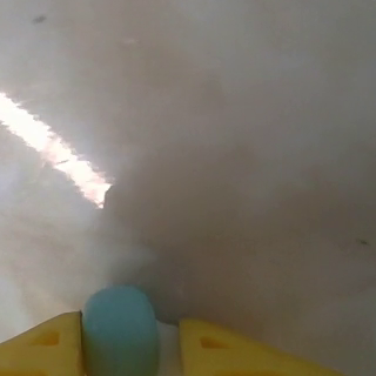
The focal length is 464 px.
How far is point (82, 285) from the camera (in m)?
0.10
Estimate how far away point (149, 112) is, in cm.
8.3
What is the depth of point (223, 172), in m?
0.08
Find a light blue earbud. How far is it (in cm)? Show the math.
Pixel: (119, 339)
Edges: (83, 342), (160, 342)
Size in the image = 160 - 83 = 77 px
True size ~ 1.4 cm
Depth = focal length * true size / size in the image = 464 * 1.4 / 77 = 8.4 cm
